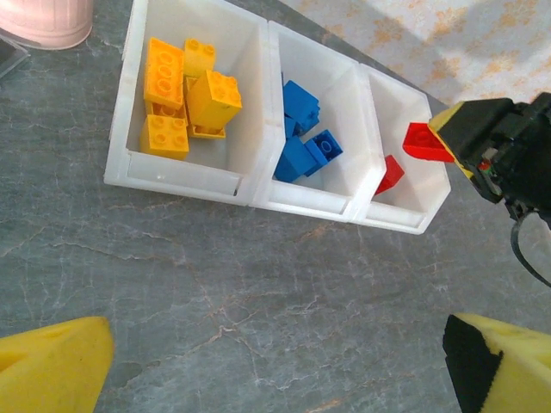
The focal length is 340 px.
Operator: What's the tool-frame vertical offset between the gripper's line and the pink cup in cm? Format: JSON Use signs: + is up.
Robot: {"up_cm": 8.7}
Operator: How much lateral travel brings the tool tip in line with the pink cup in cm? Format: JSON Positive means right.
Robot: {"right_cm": -19.2}
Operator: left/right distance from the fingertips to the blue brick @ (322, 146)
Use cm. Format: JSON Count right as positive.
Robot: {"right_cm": 4.9}
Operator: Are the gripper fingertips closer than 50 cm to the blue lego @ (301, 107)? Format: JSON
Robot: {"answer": true}
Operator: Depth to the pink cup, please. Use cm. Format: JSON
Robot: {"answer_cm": 26.8}
